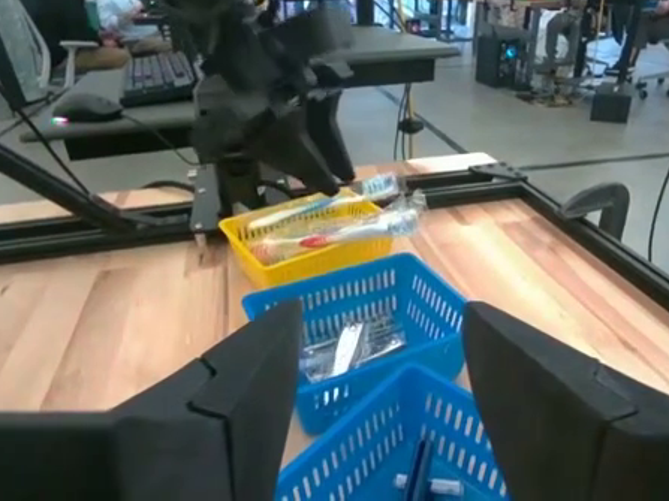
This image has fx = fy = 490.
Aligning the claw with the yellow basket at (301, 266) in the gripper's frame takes 2.0 in to the left and 4.8 in down.
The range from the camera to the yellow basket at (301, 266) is 16.9 in.
